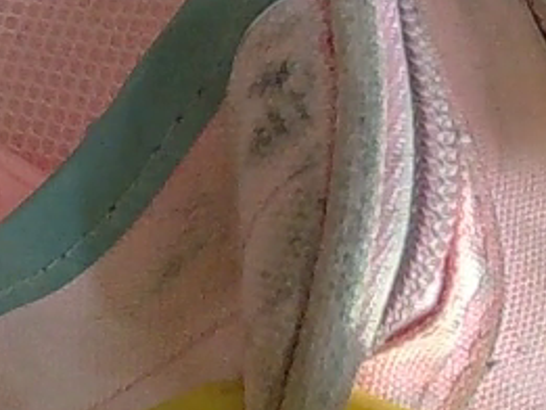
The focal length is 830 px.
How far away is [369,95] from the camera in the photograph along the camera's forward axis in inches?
2.86

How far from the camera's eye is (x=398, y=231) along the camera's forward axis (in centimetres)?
7.3

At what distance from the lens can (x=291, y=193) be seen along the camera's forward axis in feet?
0.245

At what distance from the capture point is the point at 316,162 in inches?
2.93

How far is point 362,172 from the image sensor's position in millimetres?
71

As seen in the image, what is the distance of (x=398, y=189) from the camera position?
0.073m

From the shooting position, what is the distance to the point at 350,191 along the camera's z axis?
70mm

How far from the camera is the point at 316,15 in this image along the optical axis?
3.08 inches
